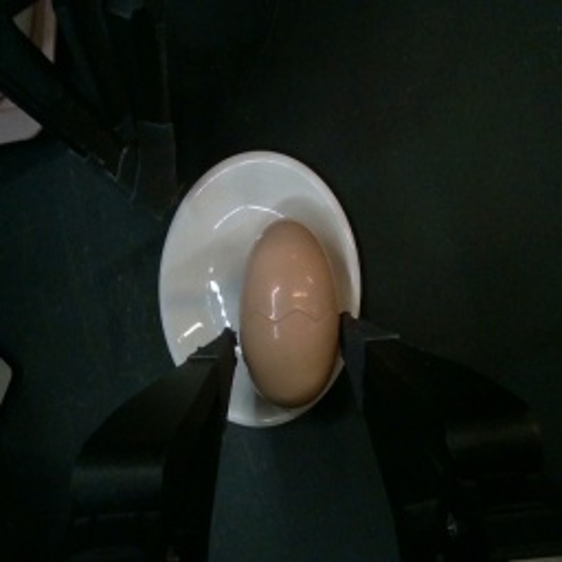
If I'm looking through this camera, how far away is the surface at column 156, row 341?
0.188 meters
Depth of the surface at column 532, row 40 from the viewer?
0.165 meters
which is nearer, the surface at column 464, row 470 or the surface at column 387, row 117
the surface at column 464, row 470
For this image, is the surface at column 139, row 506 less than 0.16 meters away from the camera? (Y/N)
Y
